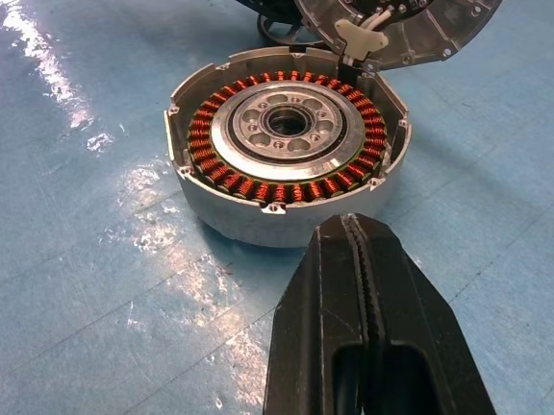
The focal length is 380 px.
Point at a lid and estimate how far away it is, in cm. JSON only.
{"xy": [388, 11], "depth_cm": 15.5}
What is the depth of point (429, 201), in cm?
16.8
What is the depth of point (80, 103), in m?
0.210
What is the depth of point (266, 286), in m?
0.142
